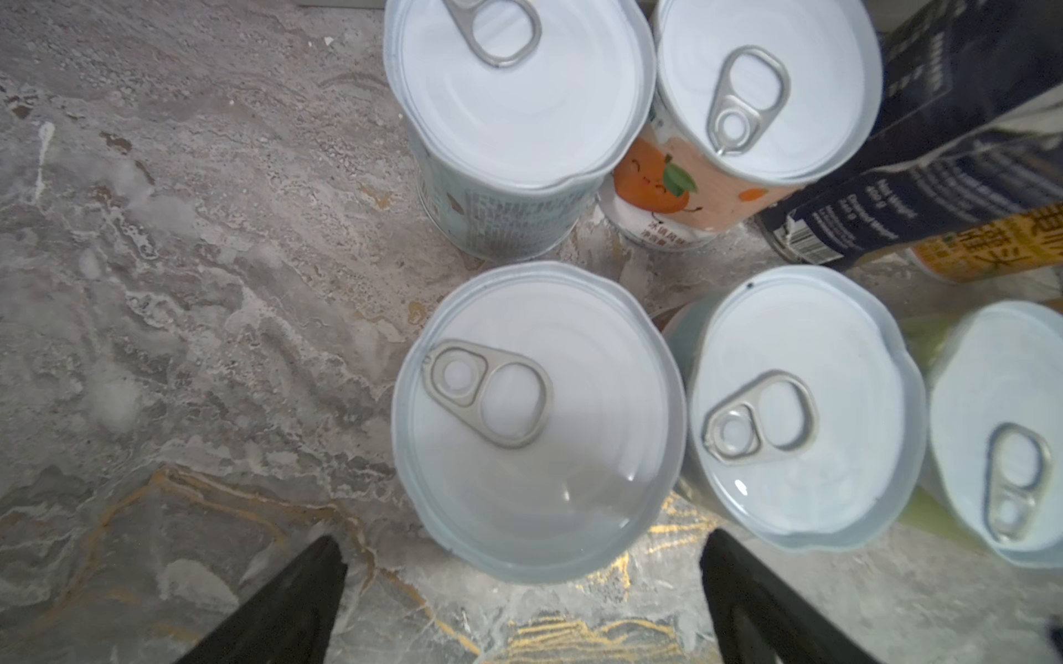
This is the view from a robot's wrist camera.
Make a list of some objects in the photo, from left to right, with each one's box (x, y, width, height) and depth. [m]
white-lidded tin can: [384, 0, 272, 262], 0.102 m
white-lidded tin can: [392, 262, 294, 321], 0.092 m
white-lidded tin can: [599, 0, 284, 250], 0.112 m
white-lidded tin can: [665, 267, 262, 283], 0.105 m

